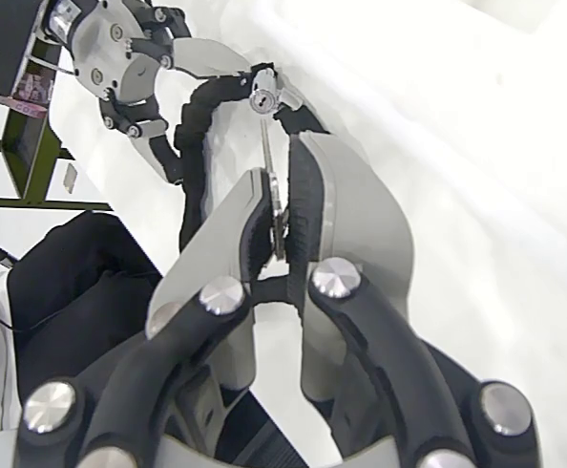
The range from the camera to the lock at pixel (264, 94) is 13 in.
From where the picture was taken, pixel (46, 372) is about 32 in away.
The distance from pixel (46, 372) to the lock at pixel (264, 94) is 28 in.
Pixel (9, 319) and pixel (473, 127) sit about 37 in from each other.
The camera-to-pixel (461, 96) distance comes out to 8 in.
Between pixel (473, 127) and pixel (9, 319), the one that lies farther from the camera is pixel (9, 319).
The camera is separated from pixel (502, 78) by 8 in.
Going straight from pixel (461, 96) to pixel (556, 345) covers 5 in.
